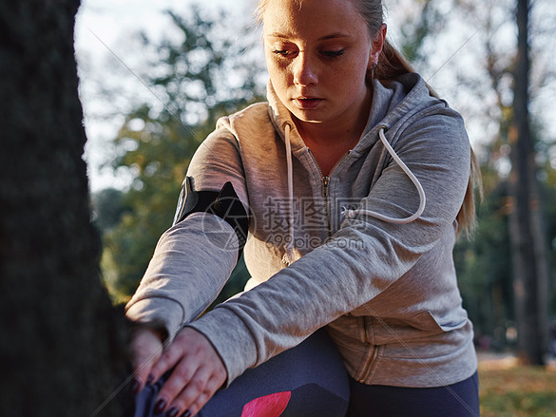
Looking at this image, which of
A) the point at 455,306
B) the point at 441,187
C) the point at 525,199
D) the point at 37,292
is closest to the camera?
the point at 37,292

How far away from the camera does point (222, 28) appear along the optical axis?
9.62 meters

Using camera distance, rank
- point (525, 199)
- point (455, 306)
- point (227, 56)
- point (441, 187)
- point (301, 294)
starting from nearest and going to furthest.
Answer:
1. point (301, 294)
2. point (441, 187)
3. point (455, 306)
4. point (227, 56)
5. point (525, 199)

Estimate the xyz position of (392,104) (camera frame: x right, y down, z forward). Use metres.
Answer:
(0.36, -0.33, 2.02)

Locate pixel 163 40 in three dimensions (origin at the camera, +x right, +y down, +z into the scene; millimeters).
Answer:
(-1721, -2538, 9731)

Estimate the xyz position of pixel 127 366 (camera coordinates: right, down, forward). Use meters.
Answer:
(-0.27, 0.28, 1.14)

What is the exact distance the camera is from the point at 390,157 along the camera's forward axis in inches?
73.7

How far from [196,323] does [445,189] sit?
2.60ft

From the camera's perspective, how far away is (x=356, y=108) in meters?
2.02

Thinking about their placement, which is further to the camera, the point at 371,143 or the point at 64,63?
the point at 371,143

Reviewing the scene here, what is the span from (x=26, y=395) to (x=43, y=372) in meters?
0.04

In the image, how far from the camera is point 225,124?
202cm

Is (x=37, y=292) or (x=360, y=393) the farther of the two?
(x=360, y=393)

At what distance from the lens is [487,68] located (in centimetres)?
1380

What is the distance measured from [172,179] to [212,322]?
329 inches

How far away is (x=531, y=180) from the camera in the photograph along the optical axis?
14254 millimetres

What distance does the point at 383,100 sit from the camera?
2.03 m

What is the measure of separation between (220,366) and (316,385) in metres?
0.57

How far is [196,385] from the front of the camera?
3.99 ft

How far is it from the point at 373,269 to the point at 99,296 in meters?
0.66

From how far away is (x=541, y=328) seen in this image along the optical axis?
12.4 metres

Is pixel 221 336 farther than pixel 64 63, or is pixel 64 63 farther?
pixel 221 336

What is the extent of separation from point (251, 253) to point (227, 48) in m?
7.45
